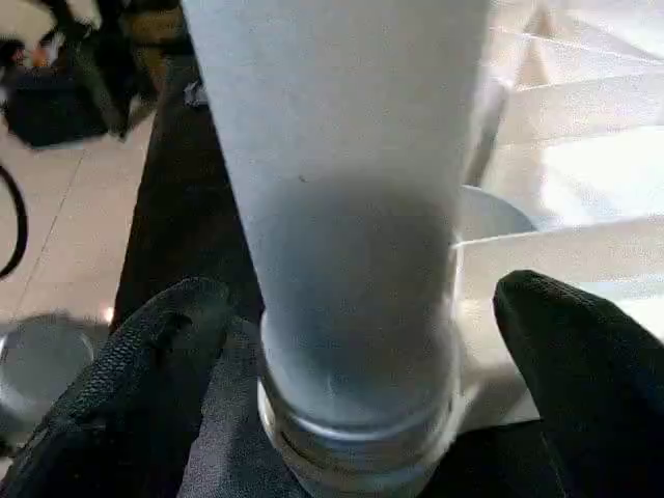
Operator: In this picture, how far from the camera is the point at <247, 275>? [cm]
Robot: 17.6 cm.
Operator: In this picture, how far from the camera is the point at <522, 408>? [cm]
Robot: 12.7 cm.
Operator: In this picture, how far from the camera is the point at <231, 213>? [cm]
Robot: 20.7 cm.
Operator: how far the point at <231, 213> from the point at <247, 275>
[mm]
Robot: 45 mm.
